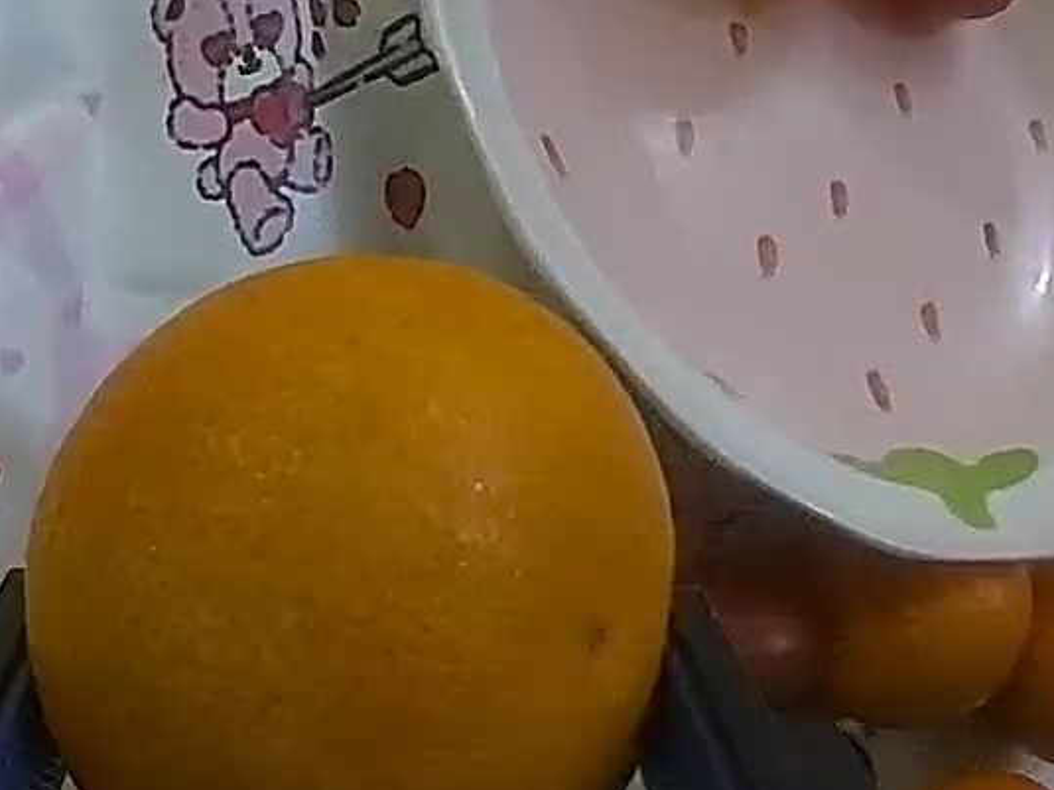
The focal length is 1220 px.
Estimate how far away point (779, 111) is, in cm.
23.3
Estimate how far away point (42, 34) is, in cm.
18.4
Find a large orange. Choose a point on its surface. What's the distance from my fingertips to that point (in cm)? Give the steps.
Where the fingertips would meet: at (349, 618), depth ≈ 13.1 cm
Large orange: at (345, 592), depth ≈ 8.8 cm
Forward = object depth − fingertip depth = 8.8 − 13.1 = -4.3 cm
Right of the fingertips ≈ 0.0 cm
Down from the fingertips ≈ -1.3 cm
Total distance = √(forward² + right² + down²) = √((-4.3)² + 0.0² + (-1.3)²) = 4.5 cm
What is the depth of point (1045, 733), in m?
0.19
